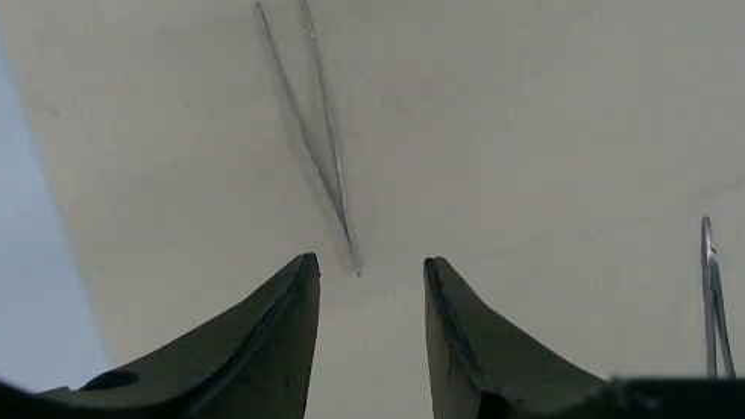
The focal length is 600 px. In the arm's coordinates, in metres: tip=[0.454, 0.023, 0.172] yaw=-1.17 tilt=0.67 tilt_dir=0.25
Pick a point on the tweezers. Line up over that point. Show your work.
Tweezers: pixel (340, 207)
Spot straight below the gripper: (349, 167)
Error right in the picture ≈ -0.004 m
Error up in the picture ≈ -0.020 m
Picture right, in the arm's axes = (cos(yaw), sin(yaw)) = (cos(-1.17), sin(-1.17)) = (0.390, -0.921)
Picture up, in the arm's axes = (-sin(yaw), cos(yaw)) = (0.921, 0.390)
Move = error right × picture right + error up × picture up = -0.004 × (0.390, -0.921) + (-0.020) × (0.921, 0.390) = (-0.020, -0.004) m
Target = tip + move = (0.454, 0.023) + (-0.020, -0.004) = (0.434, 0.019) m
Distance to move = √((-0.020)² + (-0.004)²) = 0.02040 m
Lined up before the move (within 0.02 m)? 0.02040 ≥ 0.02, so no
